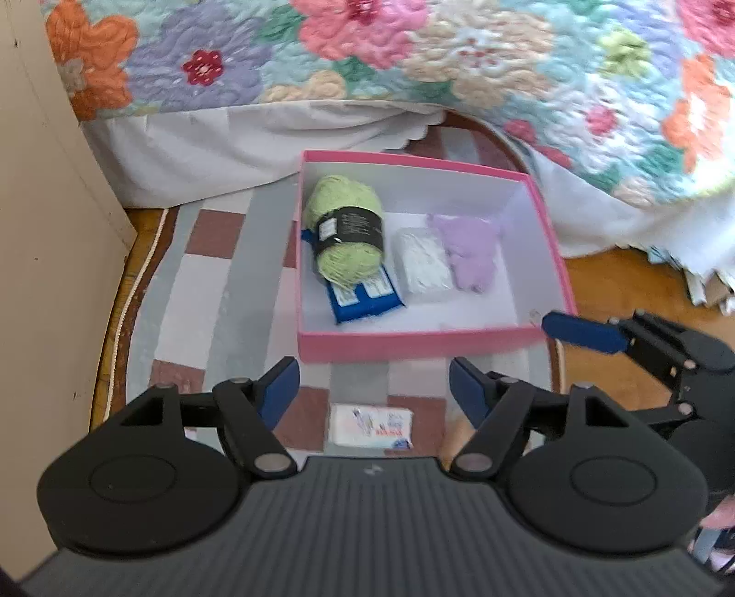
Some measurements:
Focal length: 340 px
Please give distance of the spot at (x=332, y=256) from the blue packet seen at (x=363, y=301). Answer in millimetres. roughly 67 millimetres
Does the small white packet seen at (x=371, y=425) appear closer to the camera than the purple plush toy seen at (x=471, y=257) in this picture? yes
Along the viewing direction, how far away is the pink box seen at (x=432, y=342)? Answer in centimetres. roughly 30.1 centimetres
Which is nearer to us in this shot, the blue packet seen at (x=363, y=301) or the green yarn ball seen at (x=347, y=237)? the green yarn ball
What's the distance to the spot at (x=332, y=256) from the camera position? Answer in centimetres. roughly 32.9 centimetres
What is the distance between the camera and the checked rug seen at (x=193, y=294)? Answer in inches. roughly 13.9 inches
